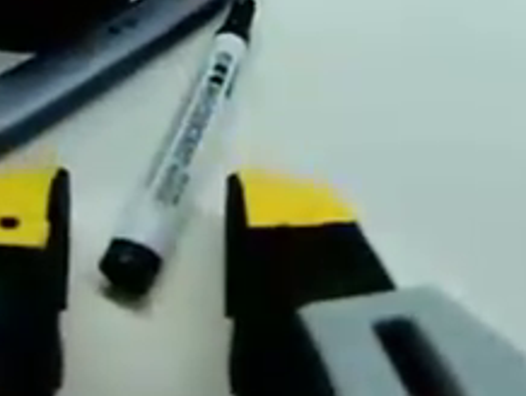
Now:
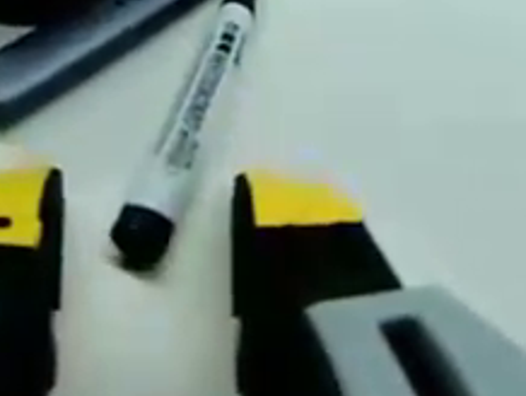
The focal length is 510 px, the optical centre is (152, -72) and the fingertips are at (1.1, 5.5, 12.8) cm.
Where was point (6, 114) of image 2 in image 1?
out of view
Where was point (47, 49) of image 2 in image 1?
[43, 77]
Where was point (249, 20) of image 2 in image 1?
[243, 49]
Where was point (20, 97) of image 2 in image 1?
[15, 126]
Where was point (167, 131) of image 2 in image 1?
[158, 165]
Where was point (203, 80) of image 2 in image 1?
[195, 113]
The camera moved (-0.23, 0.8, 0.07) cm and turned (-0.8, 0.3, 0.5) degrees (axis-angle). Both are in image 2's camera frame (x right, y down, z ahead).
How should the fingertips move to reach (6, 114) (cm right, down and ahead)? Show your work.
Match in image 1: out of view, so can't triangulate
Depth ≈ 13.8 cm
Right of the camera ≈ -4.3 cm
Down from the camera ≈ 5.5 cm
Offset = (right, down, depth) − fingertips = (-4.3, 5.5, 13.8) − (1.1, 5.5, 12.8) = (-5.4, 0.0, 1.0) cm
Is that point where the fingertips would close? no
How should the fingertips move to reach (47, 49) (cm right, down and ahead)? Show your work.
Match in image 1: (43, 77)
Lens distortion: too large to triangulate
Depth ≈ 15.8 cm
Right of the camera ≈ -3.4 cm
Down from the camera ≈ 3.9 cm
Offset = (right, down, depth) − fingertips = (-3.4, 3.9, 15.8) − (1.1, 5.5, 12.8) = (-4.5, -1.6, 3.0) cm
Is that point where the fingertips would close? no
